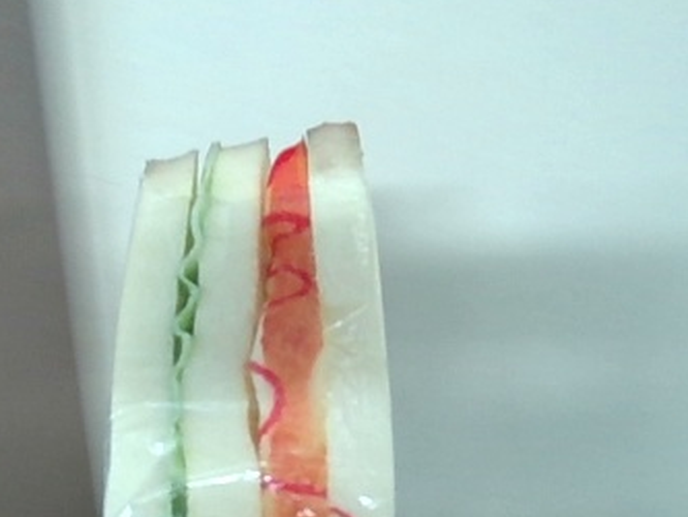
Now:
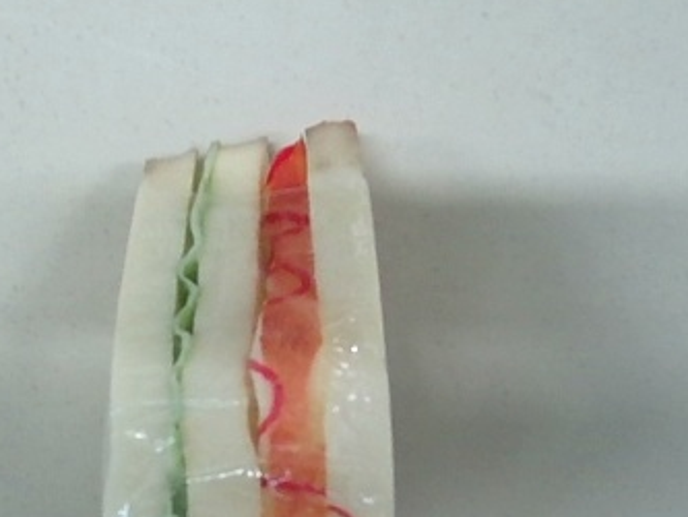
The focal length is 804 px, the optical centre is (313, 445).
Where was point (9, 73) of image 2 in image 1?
[450, 46]
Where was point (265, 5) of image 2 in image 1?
out of view
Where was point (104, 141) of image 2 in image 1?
[512, 93]
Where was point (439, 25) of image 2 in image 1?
out of view
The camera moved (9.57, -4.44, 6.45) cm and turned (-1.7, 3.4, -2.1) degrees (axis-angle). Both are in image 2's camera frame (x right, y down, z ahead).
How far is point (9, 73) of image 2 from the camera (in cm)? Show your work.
Match in image 1: (450, 46)
Lens distortion: small
Corrected for the turn = (450, 46) rotated by (1.7, -3.4, 2.1) degrees = (418, 24)
Shift in x = 418 − 9 = 409 px
Pixels from centre = 418 − 313 = 105 px
Depth = (focal length × move right − pixels from centre × move ahead) ÷ shift = (804 × 9.57 − 105 × 6.45) ÷ 409 = (7694.28 − 677.25) ÷ 409 = 7017.03 ÷ 409 = 17.2 cm
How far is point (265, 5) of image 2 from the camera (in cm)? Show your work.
Match in image 1: out of view, so can't triangulate
Depth ≈ 16.6 cm
